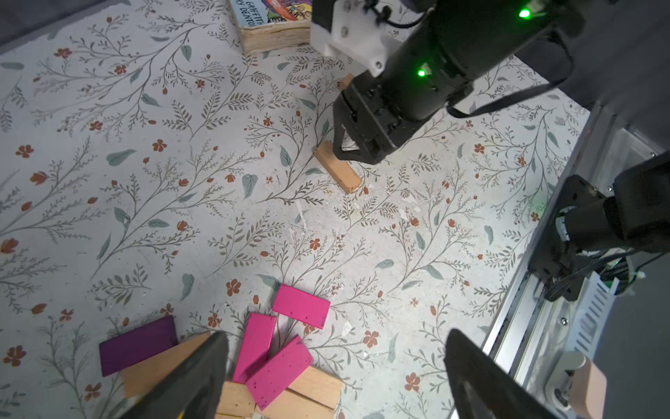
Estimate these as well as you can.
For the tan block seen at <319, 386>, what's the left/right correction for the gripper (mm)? Left: 15 mm
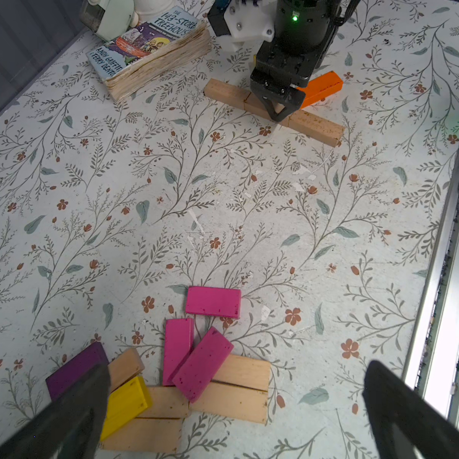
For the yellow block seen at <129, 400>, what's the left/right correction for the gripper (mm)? Left: 99 mm
